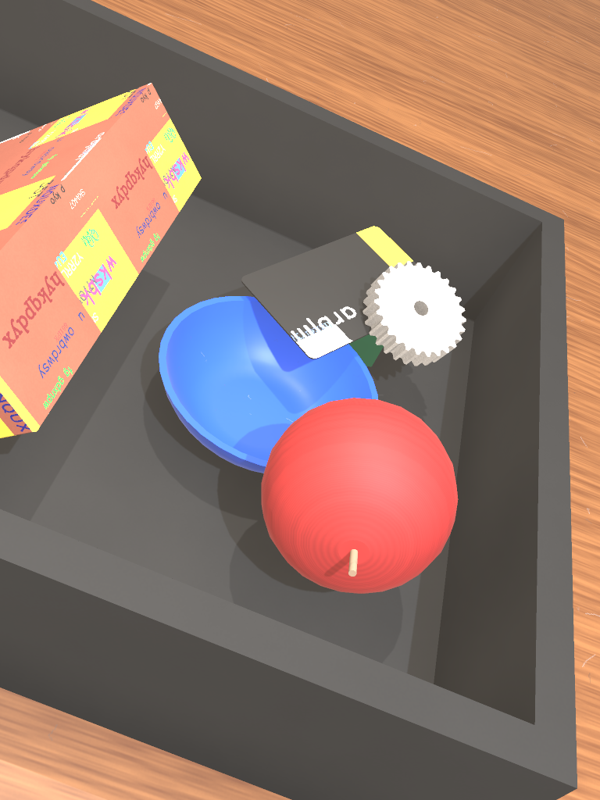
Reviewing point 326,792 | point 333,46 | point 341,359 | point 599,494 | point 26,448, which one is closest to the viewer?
point 326,792

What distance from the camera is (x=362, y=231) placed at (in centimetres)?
40.8

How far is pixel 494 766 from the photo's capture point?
22.1 cm

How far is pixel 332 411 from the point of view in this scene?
10.89 inches

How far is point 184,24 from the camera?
1.959 ft

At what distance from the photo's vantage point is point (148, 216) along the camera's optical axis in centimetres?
32.3

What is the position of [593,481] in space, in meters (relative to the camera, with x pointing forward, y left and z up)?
(0.422, -0.150, -0.042)

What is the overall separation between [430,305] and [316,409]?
4.34 inches

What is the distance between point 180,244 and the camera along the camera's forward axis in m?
0.427

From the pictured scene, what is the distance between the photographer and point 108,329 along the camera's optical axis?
1.213 ft

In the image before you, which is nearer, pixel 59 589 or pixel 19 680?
pixel 59 589

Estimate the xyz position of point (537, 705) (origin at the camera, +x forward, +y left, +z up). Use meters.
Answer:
(0.232, -0.067, -0.086)

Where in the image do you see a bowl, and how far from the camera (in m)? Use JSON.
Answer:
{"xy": [248, 378], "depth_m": 0.374}

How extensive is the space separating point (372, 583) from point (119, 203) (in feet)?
0.542

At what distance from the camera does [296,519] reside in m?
0.265

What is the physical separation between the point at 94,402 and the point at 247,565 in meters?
0.093

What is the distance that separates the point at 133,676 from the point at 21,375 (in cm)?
9.4

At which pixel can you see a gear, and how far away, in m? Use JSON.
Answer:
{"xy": [414, 313], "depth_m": 0.365}

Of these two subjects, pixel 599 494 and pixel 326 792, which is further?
pixel 599 494
